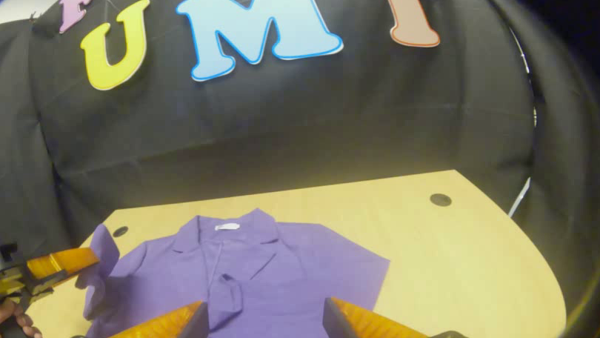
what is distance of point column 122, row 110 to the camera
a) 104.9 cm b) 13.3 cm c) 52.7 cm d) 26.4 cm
c
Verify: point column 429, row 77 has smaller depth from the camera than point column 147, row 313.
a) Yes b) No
b
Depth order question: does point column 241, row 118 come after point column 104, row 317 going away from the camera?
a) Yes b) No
a
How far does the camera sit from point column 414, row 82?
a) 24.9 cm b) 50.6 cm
b
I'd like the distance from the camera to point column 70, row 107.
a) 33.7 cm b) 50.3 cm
b
